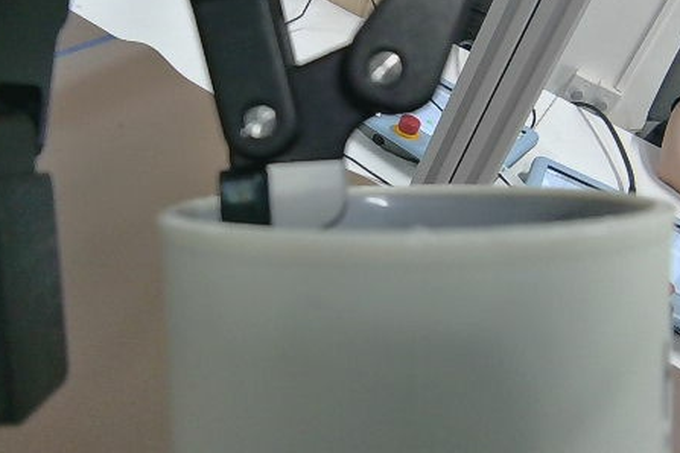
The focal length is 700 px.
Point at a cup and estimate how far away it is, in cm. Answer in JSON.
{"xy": [441, 359], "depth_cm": 8.3}
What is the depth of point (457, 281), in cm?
8.2
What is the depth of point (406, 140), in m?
0.91
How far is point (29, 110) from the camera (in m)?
0.14
